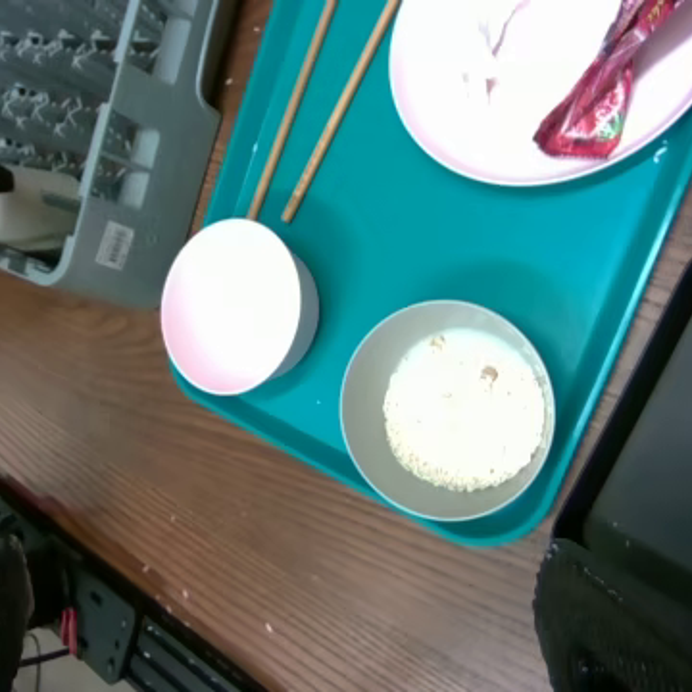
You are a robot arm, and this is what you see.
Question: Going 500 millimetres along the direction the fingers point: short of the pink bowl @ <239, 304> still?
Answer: No

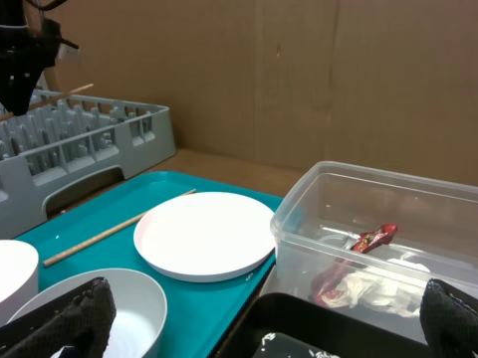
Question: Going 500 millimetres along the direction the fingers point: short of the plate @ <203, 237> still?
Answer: No

